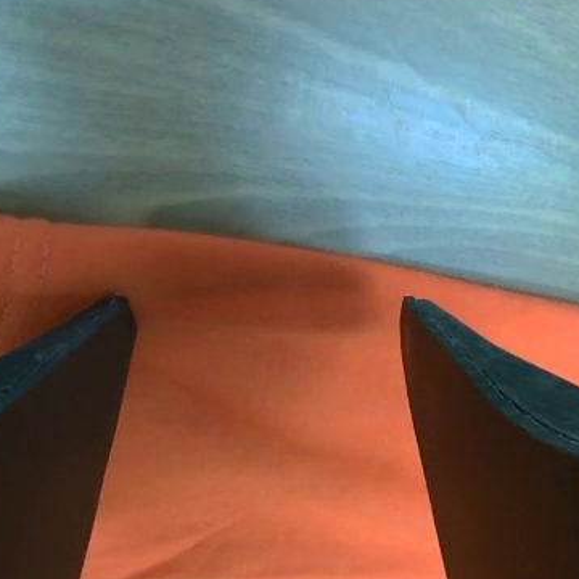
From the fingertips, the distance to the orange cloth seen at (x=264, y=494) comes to 60 millimeters.
